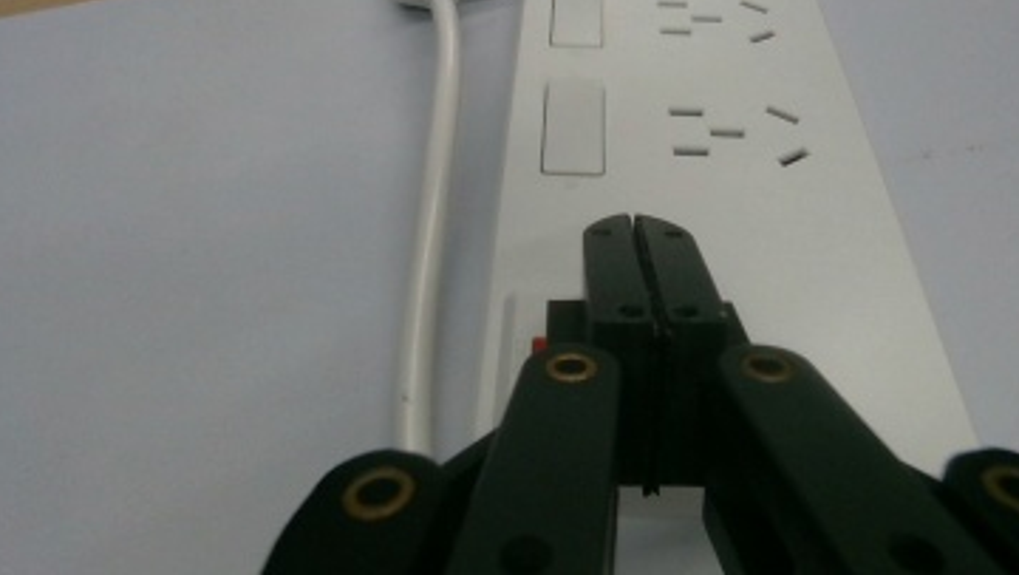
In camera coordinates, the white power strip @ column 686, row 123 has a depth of 14.4 cm.
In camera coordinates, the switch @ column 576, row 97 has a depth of 14.8 cm.
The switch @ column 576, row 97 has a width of 1.4 cm.
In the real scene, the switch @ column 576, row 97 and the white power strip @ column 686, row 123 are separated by 2.7 cm, point to point.
